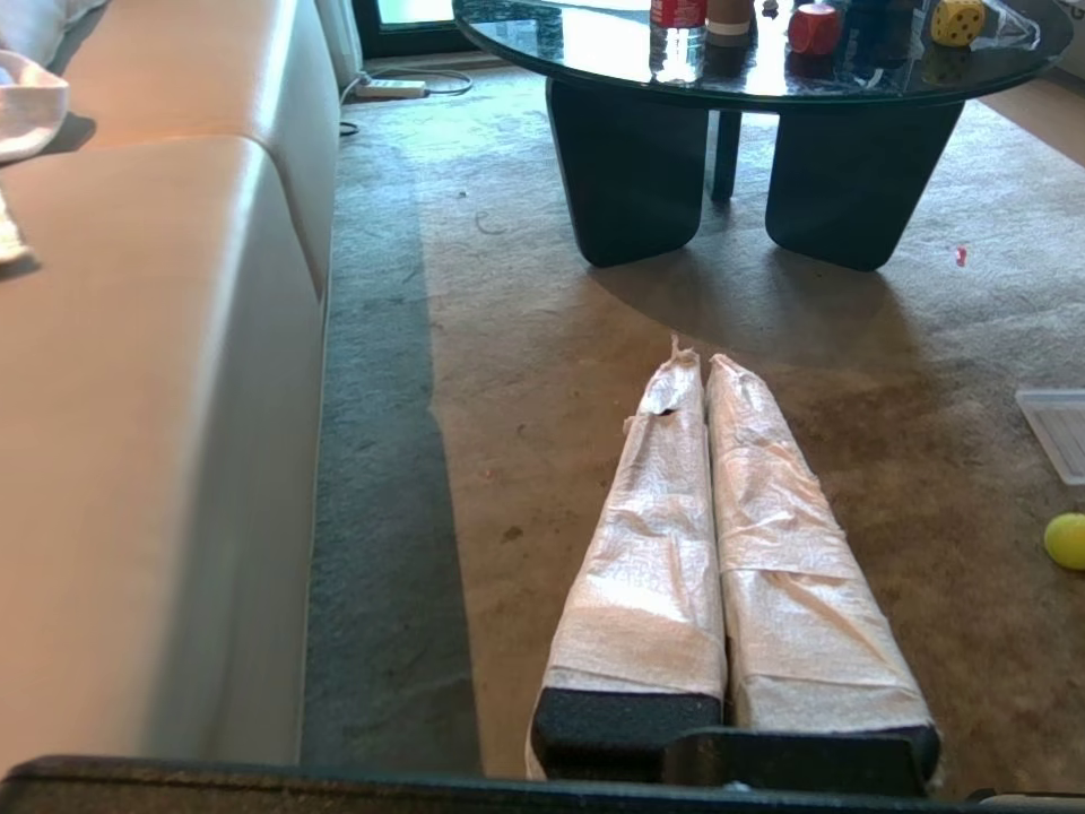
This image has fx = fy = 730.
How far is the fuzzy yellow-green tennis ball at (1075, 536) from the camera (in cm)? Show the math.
Actual span ≈ 6.6 cm
Edge pixels: (1075, 513), (1075, 569)
Apparent span = 569 − 513 = 56 px
Depth = focal length × actual span ÷ apparent span = 730 × 6.6 ÷ 56 = 86.0 cm
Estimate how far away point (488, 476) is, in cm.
98.4
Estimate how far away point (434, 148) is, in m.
1.717
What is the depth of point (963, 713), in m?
0.756
